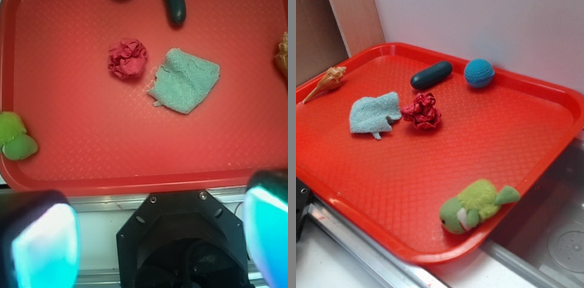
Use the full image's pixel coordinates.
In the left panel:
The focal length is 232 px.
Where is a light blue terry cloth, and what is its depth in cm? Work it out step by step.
Pixel: (184, 80)
Edges: (172, 109), (196, 56)
Size in the image = √((196 − 172)² + (109 − 56)²) = 58 px
Real size ≈ 7.5 cm
Depth = focal length × real size ÷ size in the image = 232 × 7.5 ÷ 58 = 30.0 cm
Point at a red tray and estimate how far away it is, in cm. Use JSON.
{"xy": [161, 177], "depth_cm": 29.1}
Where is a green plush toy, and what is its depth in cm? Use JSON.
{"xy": [8, 136], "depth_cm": 27.0}
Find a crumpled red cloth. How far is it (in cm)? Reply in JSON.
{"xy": [127, 59], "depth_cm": 29.0}
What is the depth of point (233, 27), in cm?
31.5
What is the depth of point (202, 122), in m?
0.302
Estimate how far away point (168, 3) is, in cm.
30.3
